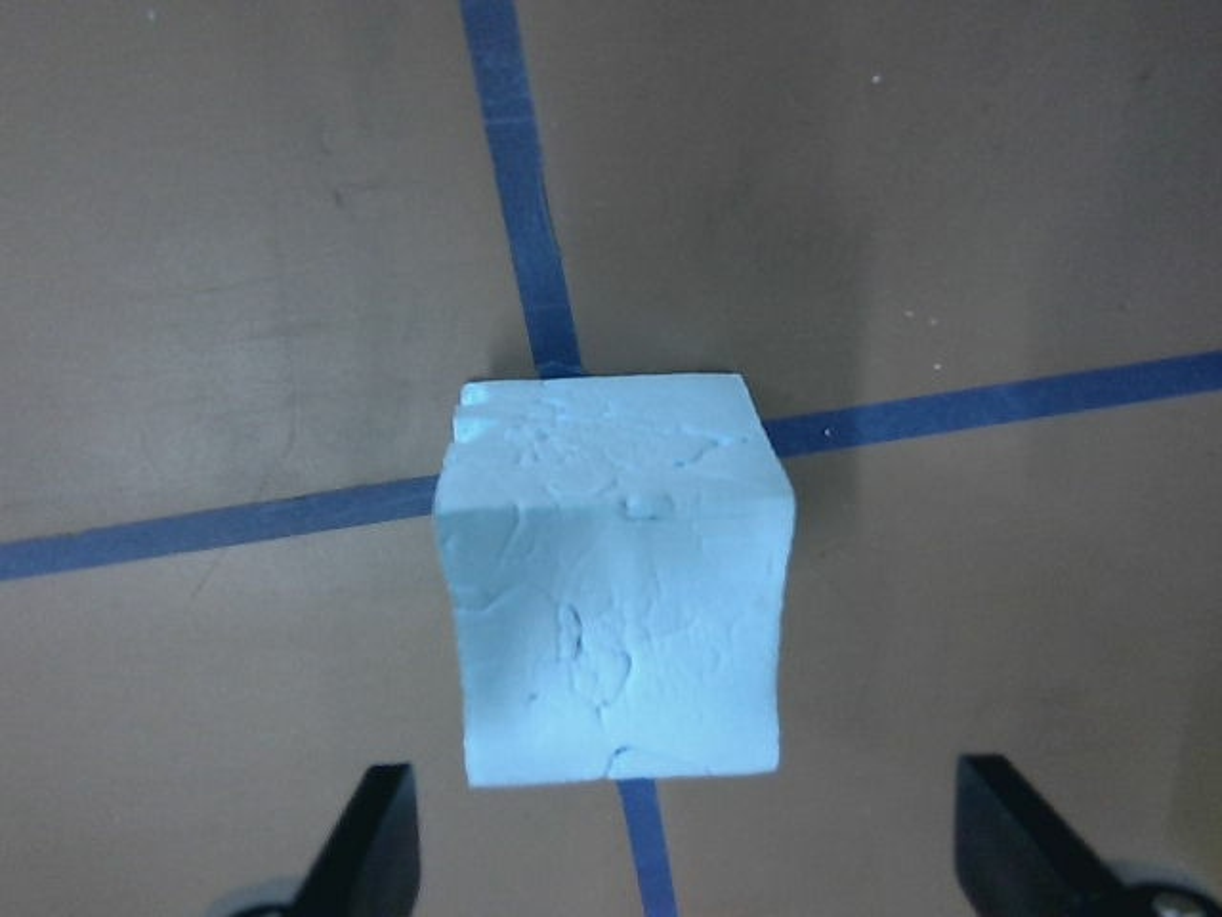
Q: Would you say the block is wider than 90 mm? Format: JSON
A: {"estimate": false}
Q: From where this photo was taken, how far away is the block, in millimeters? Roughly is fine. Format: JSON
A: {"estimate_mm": 142}
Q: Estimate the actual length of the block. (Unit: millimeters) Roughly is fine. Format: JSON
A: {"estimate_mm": 80}
